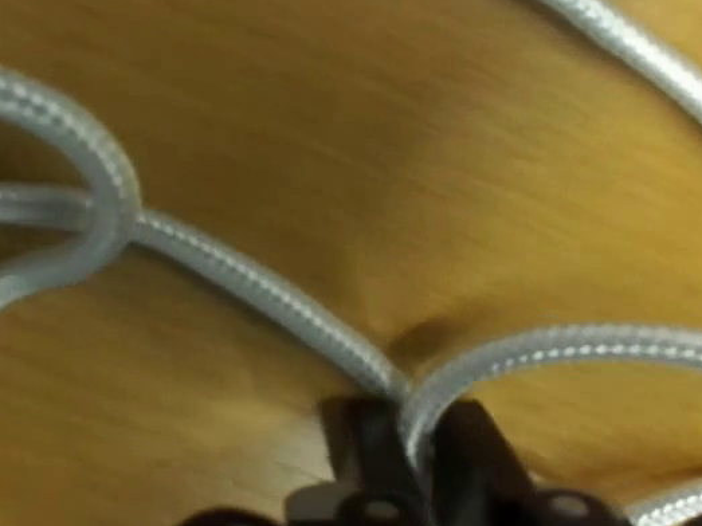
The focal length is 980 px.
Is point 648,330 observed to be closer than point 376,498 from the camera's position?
No

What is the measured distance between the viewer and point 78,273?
158 millimetres

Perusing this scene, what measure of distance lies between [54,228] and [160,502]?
0.05 meters

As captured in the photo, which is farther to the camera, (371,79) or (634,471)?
(634,471)

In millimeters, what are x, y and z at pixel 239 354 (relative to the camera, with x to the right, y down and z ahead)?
(-19, 16, 167)

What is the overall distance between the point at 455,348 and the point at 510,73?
0.05 m

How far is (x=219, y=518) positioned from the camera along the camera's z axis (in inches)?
4.65

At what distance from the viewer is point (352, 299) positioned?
0.549 feet

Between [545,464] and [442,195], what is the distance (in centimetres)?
5.4

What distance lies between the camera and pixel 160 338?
0.17 m

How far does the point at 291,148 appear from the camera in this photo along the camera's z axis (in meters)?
0.16

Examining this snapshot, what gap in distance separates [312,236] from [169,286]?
25 mm

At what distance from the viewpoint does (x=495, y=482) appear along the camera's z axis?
140mm

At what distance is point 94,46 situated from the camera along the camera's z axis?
0.15m

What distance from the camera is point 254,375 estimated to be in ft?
0.55

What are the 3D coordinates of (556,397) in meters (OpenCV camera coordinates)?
(0.035, 0.024, 0.176)

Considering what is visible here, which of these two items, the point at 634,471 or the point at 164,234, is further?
the point at 634,471

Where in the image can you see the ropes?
(236, 271)
